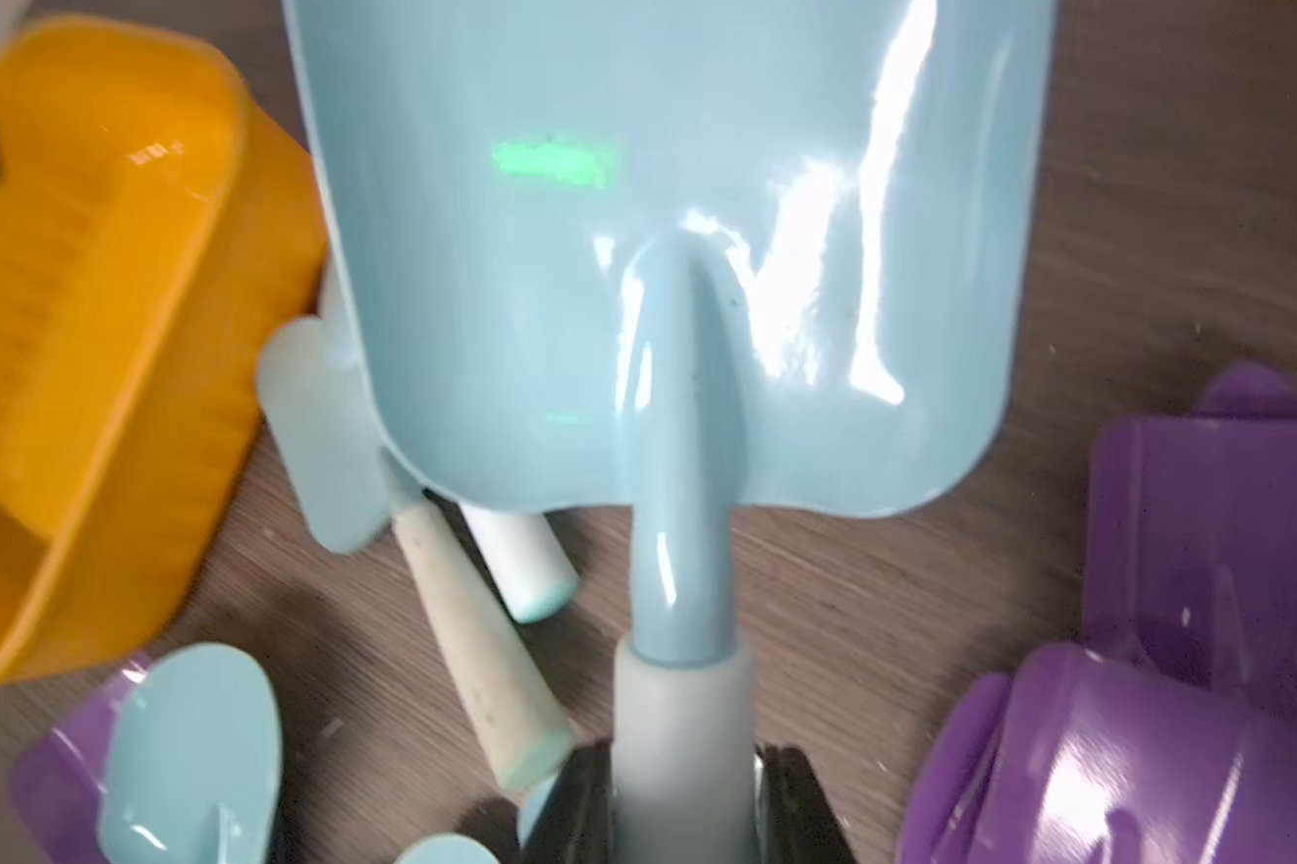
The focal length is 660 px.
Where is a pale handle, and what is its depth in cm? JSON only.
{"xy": [521, 728], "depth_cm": 19.9}
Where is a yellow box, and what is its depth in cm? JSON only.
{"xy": [24, 408], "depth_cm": 32.2}
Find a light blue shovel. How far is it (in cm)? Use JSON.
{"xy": [194, 760], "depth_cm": 23.5}
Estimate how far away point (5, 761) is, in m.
0.284
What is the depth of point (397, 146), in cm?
9.3
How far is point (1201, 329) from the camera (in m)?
0.213
